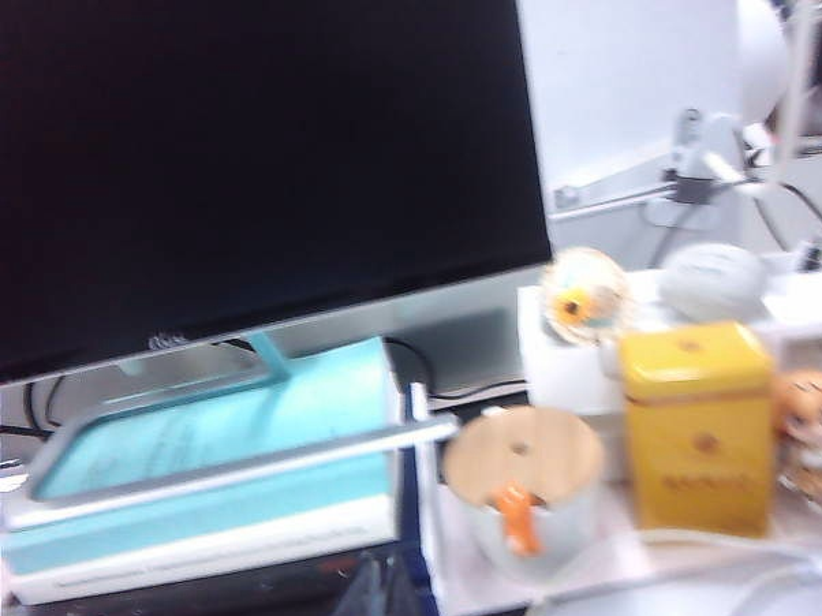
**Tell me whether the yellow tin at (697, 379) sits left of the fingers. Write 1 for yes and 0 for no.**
0

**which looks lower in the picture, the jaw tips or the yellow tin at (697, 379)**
the jaw tips

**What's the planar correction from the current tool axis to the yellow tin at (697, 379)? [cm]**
15.2 cm to the right, then 13.6 cm down

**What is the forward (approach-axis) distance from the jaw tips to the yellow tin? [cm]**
about 23.6 cm

